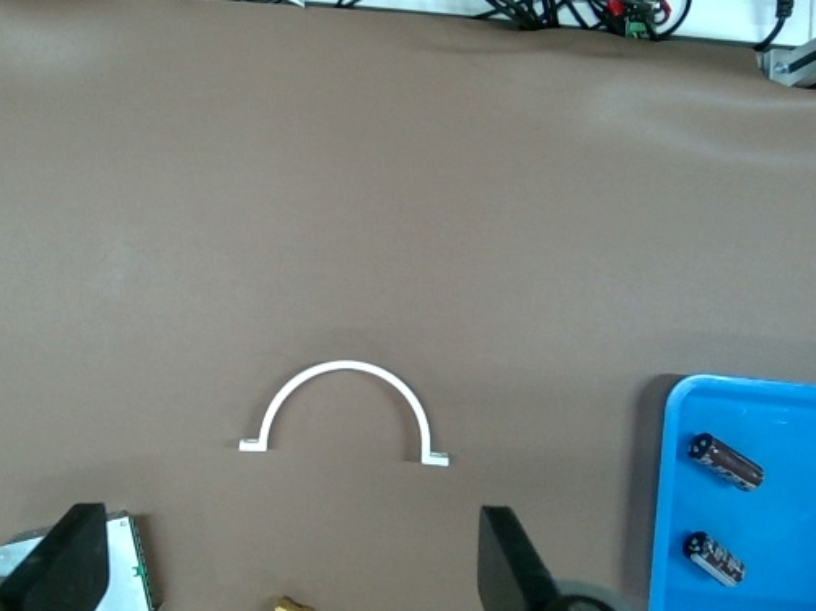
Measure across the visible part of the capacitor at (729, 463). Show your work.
True size ~ 7.0 cm
Edge pixels: (693, 441), (759, 483)
Size in pixels = sqrt((759 - 693)**2 + (483 - 441)**2) = 78 px
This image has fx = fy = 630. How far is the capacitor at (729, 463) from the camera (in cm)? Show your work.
Distance from the camera = focal length * true size / size in pixels = 630 * 7.0 / 78 = 56.5 cm
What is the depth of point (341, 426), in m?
0.618
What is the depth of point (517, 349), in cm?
62.7
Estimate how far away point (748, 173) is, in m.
0.645
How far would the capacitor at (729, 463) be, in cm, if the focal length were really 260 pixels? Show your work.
Distance from the camera = focal length * true size / size in pixels = 260 * 7.0 / 78 = 23.3 cm
